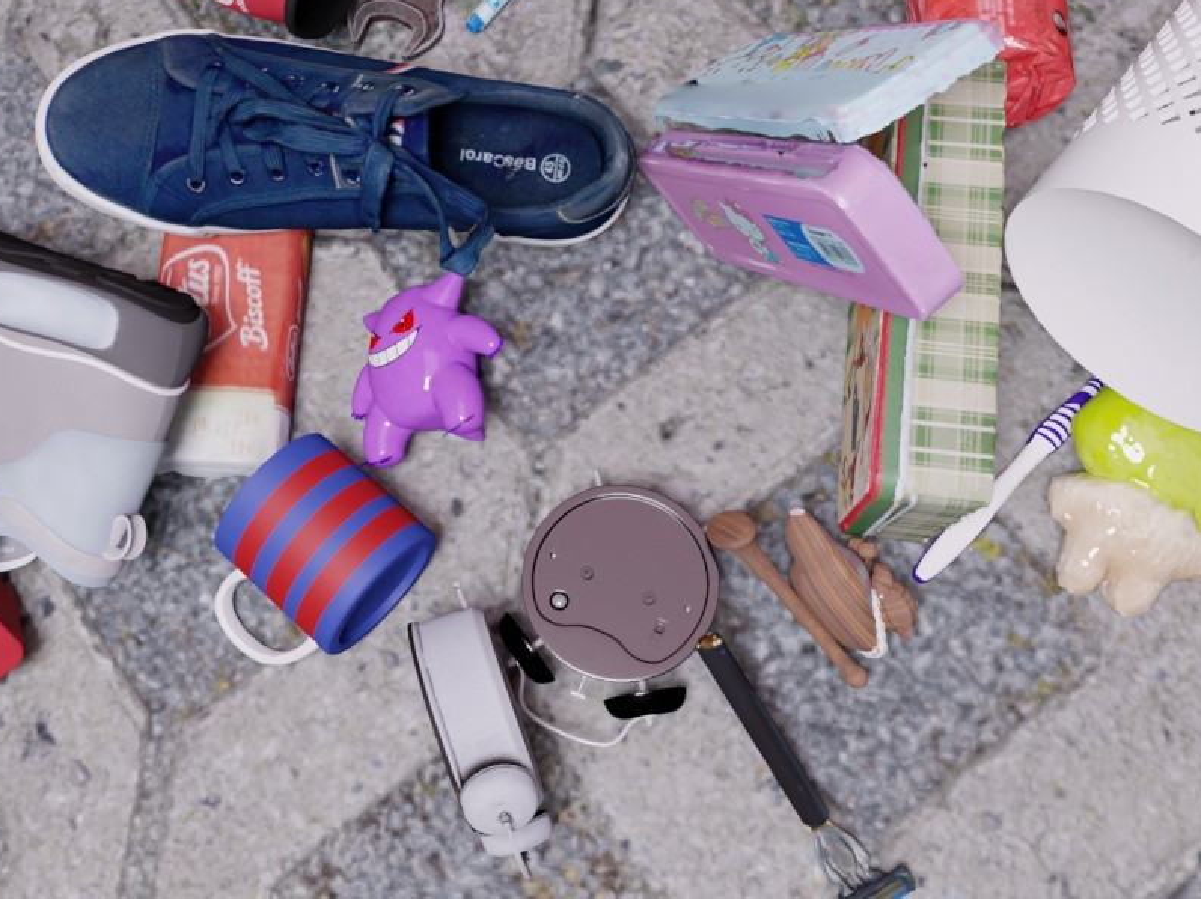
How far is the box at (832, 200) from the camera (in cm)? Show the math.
Opposite edges: (640, 165), (1001, 40)
True span across the view ~ 16.5 cm
Apparent span = sqrt((1001 - 640)**2 + (165 - 40)**2) = 382 px
Focal length ~ 1380 px
Depth = focal length * true span / apparent span = 1380 * 16.5 / 382 = 59.6 cm
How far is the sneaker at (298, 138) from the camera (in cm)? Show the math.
Opposite edges: (37, 108), (627, 195)
True span across the view ~ 27.9 cm
Apparent span = sqrt((627 - 37)**2 + (195 - 108)**2) = 596 px
Depth = focal length * true span / apparent span = 1380 * 27.9 / 596 = 64.6 cm
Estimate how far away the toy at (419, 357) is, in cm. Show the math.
Opposite edges: (399, 293), (399, 463)
True span across the view ~ 8.4 cm
Apparent span = 463 - 293 = 170 px
Depth = focal length * true span / apparent span = 1380 * 8.4 / 170 = 68.2 cm
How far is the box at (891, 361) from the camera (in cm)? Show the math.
Opposite edges: (934, 96), (916, 541)
True span across the view ~ 20.1 cm
Apparent span = sqrt((934 - 916)**2 + (541 - 96)**2) = 445 px
Depth = focal length * true span / apparent span = 1380 * 20.1 / 445 = 62.3 cm
